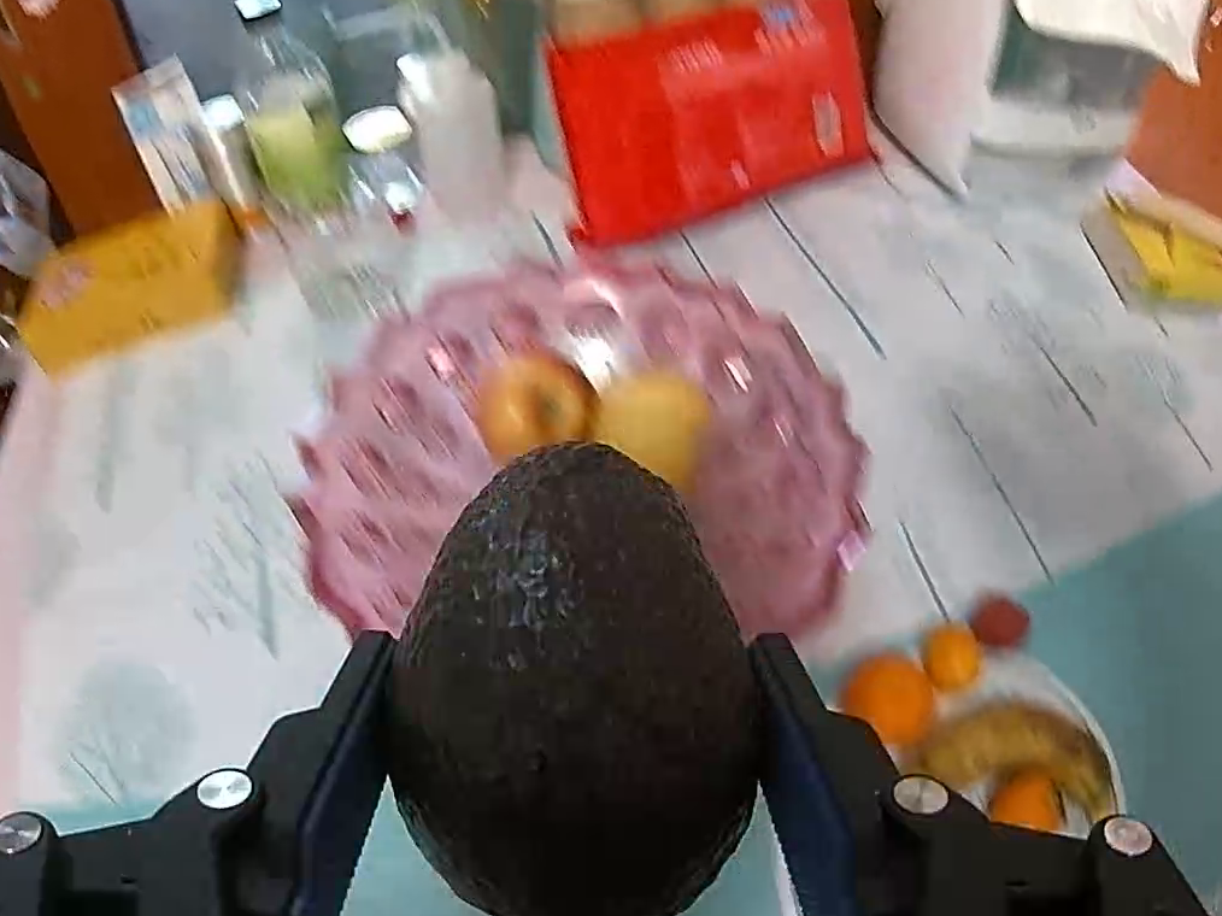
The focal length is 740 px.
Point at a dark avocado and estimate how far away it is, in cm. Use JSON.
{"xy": [569, 708], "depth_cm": 8.6}
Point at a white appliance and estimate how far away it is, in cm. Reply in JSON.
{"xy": [1032, 11], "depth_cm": 37.3}
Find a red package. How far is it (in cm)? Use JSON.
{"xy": [683, 119], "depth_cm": 47.1}
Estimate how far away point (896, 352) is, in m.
0.467
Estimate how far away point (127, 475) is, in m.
0.439
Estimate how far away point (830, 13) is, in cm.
47.7
